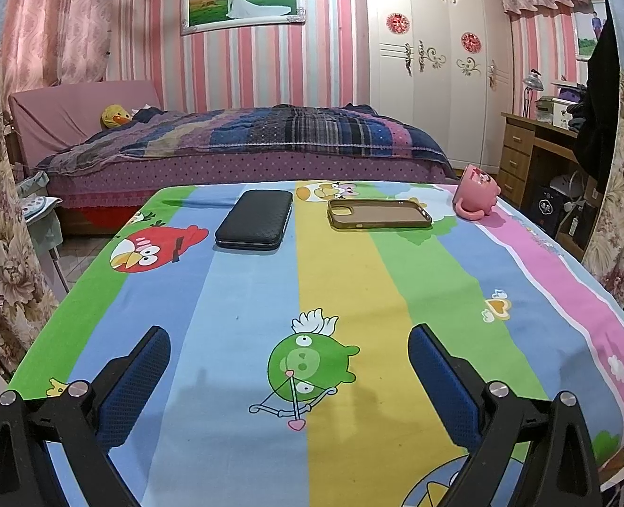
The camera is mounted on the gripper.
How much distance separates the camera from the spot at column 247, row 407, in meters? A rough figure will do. 0.17m
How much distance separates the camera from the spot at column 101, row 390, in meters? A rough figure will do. 0.06m
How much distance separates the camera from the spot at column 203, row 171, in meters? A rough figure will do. 1.12m
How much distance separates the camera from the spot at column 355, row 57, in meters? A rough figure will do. 2.49m
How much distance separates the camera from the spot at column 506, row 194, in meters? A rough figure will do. 1.93m
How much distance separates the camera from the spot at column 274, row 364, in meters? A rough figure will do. 0.20m
